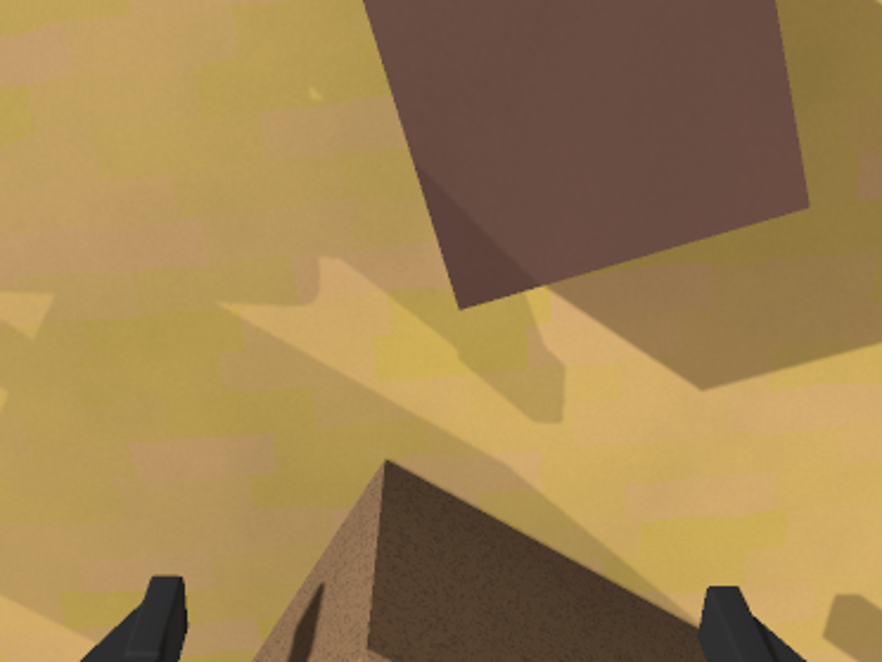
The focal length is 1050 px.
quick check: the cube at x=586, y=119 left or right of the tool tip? Right.
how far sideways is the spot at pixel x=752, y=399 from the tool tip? Right by 6.0 cm.
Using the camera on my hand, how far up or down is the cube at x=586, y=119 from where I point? Up by 8.2 cm.
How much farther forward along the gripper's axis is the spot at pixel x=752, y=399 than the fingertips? Roughly 3.7 cm.
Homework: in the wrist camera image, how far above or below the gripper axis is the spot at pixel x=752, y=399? Up by 2.1 cm.
